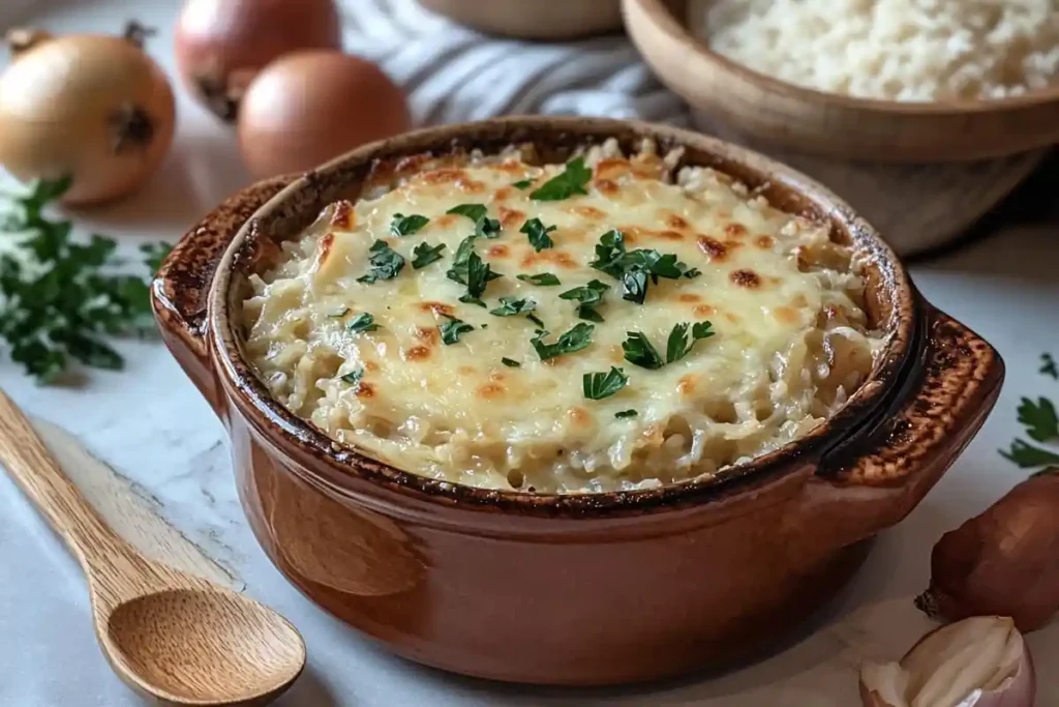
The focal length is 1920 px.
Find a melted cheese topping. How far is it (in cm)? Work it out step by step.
Location: (545, 403)
Opposite edges: (249, 334), (879, 340)
Size in the image = √((879 - 249)² + (340 - 334)²) = 630 px
Physical size ≈ 14.7 cm
Distance from the camera = focal length × physical size / size in the image = 1920 × 14.7 / 630 = 44.8 cm
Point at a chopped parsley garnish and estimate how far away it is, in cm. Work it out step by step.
Location: (636, 266)
Opposite edges: (596, 254), (698, 275)
Size in the image = √((698 - 596)² + (275 - 254)²) = 104 px
Physical size ≈ 2.6 cm
Distance from the camera = focal length × physical size / size in the image = 1920 × 2.6 / 104 = 48.0 cm
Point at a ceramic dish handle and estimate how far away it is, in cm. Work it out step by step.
Location: (908, 438)
Opposite edges: (825, 535), (986, 343)
Size in the image = √((986 - 825)² + (535 - 343)²) = 251 px
Physical size ≈ 5.5 cm
Distance from the camera = focal length × physical size / size in the image = 1920 × 5.5 / 251 = 42.1 cm
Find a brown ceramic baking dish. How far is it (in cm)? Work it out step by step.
Location: (572, 543)
Opposite edges: (229, 430), (921, 493)
Size in the image = √((921 - 229)² + (493 - 430)²) = 695 px
Physical size ≈ 15.2 cm
Distance from the camera = focal length × physical size / size in the image = 1920 × 15.2 / 695 = 42.0 cm
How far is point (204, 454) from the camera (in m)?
0.516
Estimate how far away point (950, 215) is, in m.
0.583
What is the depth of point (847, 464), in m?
0.408
